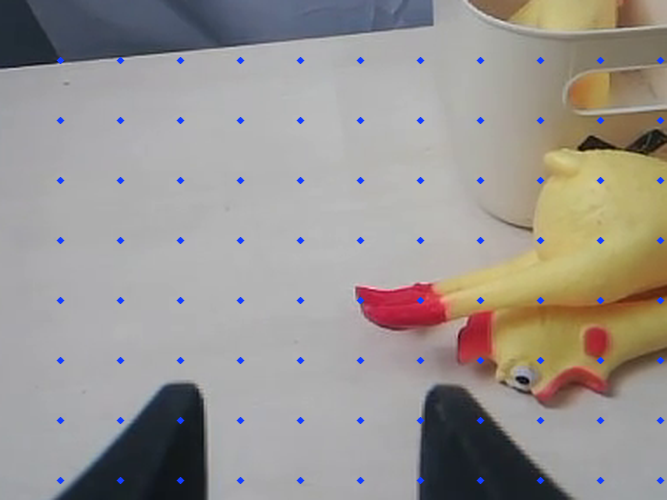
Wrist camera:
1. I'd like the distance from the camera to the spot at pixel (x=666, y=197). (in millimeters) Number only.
427
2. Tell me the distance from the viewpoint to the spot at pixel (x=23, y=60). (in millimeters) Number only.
1047
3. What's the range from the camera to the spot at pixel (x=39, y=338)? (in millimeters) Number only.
492
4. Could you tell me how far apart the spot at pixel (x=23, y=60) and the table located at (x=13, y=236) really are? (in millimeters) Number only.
565
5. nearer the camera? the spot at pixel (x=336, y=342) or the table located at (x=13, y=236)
spot at pixel (x=336, y=342)
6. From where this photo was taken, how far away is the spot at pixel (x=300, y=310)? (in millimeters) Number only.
496
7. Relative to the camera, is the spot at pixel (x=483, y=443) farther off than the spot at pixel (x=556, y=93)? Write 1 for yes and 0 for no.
0
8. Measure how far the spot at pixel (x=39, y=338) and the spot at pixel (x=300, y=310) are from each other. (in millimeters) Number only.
151
